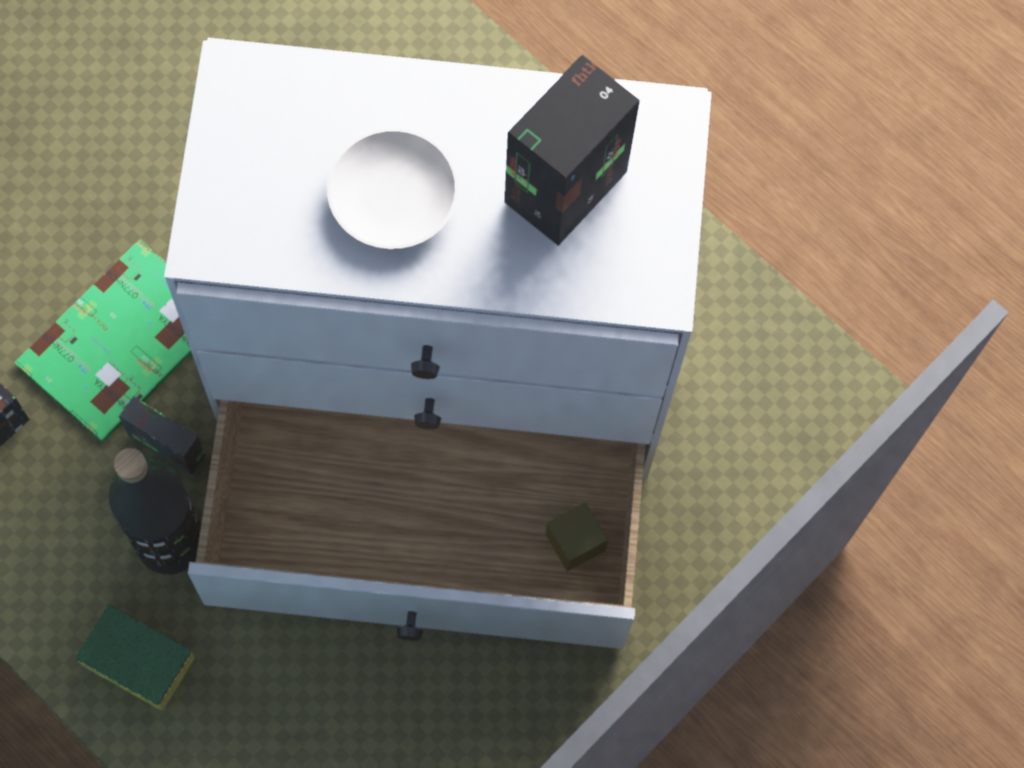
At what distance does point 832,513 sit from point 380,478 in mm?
497

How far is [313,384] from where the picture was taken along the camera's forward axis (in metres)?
2.132

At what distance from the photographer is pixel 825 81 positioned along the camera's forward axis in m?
3.252

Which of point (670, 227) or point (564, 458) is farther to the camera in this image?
point (564, 458)

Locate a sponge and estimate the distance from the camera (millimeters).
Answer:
(135,657), 2253 millimeters

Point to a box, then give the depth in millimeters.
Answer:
(570, 149), 1802 millimeters

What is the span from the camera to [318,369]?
208.6 cm

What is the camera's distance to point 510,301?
1918 millimetres

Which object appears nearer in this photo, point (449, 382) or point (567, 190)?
point (567, 190)

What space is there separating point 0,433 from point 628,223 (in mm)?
800

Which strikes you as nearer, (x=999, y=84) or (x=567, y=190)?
(x=567, y=190)

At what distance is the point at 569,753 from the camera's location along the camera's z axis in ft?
6.458

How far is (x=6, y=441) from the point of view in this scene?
2365 millimetres

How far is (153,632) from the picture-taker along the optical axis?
226.2 centimetres

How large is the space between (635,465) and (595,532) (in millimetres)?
92

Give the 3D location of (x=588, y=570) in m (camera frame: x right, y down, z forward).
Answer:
(0.084, 0.204, 2.323)

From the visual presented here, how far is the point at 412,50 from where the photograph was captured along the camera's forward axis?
2532mm

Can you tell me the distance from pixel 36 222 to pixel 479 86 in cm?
70.2

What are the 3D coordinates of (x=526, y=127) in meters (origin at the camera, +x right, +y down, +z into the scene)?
(0.012, -0.218, 1.808)
